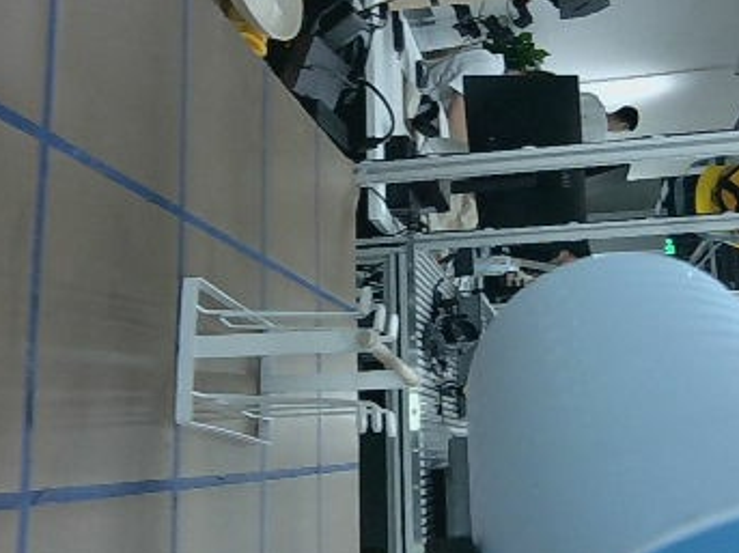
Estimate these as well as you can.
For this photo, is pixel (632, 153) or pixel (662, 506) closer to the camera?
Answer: pixel (662, 506)
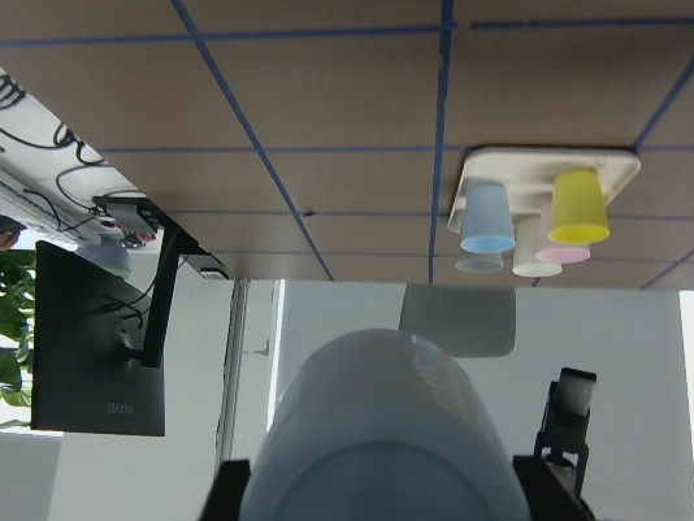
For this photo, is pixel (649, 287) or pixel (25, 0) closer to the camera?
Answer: pixel (25, 0)
